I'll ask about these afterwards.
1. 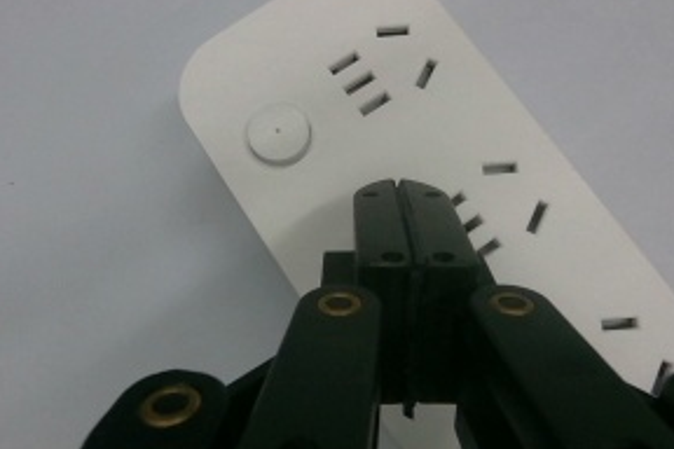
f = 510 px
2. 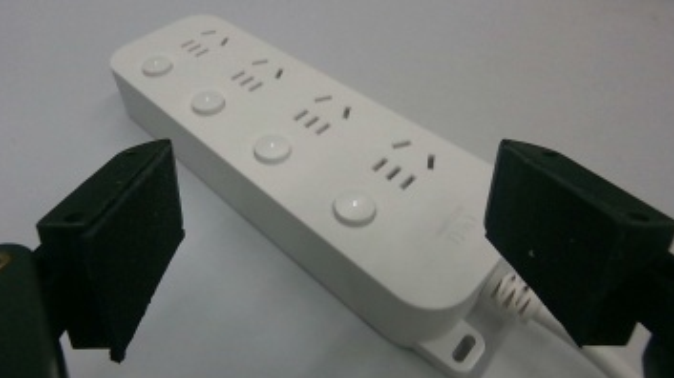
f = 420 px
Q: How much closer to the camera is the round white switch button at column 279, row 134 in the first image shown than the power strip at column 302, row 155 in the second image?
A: 4.7 centimeters
